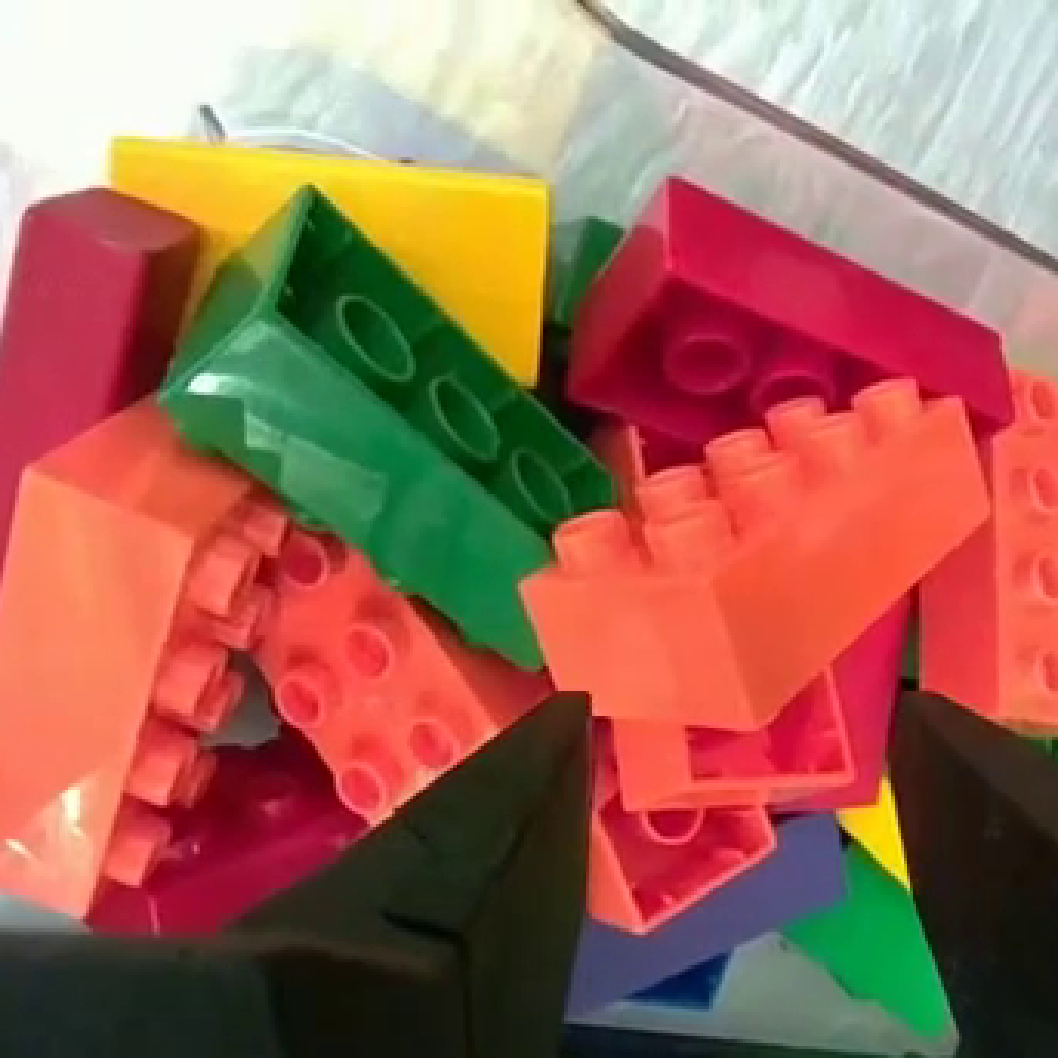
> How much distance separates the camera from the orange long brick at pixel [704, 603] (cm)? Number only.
11.7
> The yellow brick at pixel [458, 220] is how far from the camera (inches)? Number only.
5.6
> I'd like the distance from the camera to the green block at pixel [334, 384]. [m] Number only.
0.114
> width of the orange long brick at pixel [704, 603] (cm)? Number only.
3.5
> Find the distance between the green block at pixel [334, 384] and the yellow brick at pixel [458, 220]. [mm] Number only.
41
